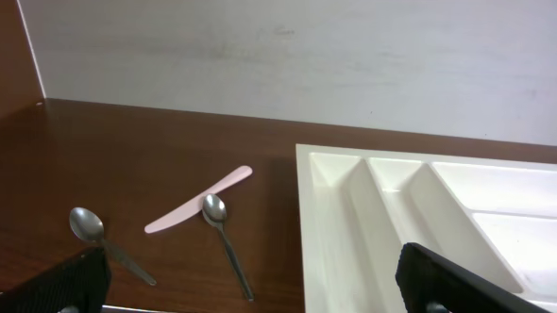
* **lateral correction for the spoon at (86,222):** Left.
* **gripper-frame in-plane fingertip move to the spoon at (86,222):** Left: 0.18m / down: 0.13m.
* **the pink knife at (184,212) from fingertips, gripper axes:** Left: 0.09m / down: 0.15m / forward: 0.23m.
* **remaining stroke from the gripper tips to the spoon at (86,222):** 0.18m.
